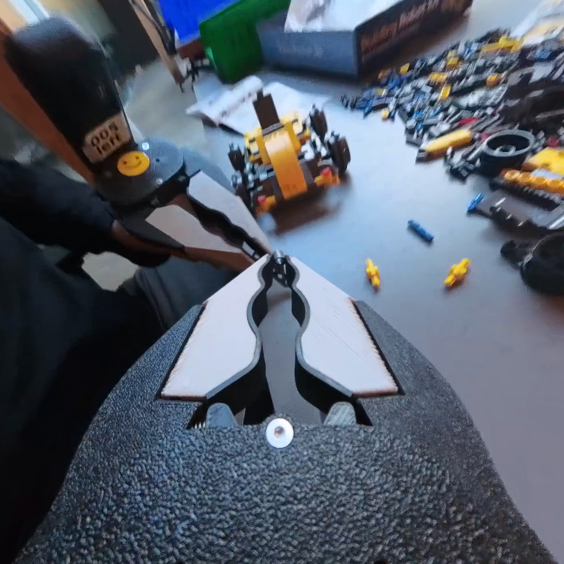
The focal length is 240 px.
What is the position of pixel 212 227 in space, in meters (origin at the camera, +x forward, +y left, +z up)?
(0.219, 0.064, 0.051)

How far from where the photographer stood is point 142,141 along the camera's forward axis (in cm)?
20.7

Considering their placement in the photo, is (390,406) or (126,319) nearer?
(390,406)

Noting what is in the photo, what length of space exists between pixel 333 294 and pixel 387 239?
12.0 centimetres

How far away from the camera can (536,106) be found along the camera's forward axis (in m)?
0.206

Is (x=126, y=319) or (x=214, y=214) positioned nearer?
(x=214, y=214)

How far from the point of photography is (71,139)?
0.161 m

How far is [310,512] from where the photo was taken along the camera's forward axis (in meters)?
0.041

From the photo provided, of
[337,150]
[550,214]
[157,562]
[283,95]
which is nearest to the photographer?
[157,562]

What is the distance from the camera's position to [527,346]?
0.128 meters

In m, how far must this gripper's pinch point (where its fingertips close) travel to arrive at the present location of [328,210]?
0.111

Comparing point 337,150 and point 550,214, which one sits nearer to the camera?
point 550,214

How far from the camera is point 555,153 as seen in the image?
17.7 cm

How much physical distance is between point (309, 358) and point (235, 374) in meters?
0.023

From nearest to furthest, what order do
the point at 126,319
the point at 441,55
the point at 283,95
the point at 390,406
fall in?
the point at 390,406, the point at 126,319, the point at 441,55, the point at 283,95

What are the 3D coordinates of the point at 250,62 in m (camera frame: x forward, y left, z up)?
(0.581, 0.078, 0.540)

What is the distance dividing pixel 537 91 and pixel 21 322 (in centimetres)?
47.5

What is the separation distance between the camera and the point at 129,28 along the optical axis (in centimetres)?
430.3

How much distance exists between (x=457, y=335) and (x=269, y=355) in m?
0.120

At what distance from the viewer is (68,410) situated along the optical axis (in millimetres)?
190

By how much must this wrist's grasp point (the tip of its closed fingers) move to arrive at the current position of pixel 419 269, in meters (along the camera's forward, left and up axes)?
(0.019, -0.100, -0.005)

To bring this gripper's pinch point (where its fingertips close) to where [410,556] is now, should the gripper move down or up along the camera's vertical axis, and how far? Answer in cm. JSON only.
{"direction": "down", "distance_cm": 5.7}

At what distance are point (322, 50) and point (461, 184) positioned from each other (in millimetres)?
355

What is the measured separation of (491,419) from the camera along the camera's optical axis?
0.117m

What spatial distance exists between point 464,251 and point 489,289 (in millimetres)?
32

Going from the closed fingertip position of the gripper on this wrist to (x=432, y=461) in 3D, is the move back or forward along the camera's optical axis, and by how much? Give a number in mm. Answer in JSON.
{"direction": "back", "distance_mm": 105}

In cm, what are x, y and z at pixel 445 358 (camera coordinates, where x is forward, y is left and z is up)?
(13.7, -9.5, -4.4)
